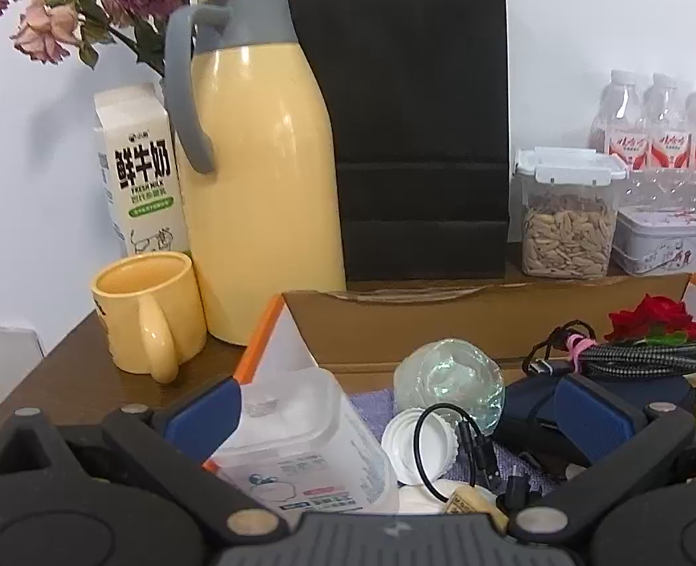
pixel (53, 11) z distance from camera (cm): 36.6
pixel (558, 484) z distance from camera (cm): 23.9
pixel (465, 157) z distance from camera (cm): 48.2
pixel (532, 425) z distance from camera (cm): 24.0
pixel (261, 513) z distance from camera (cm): 6.4
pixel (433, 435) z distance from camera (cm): 24.8
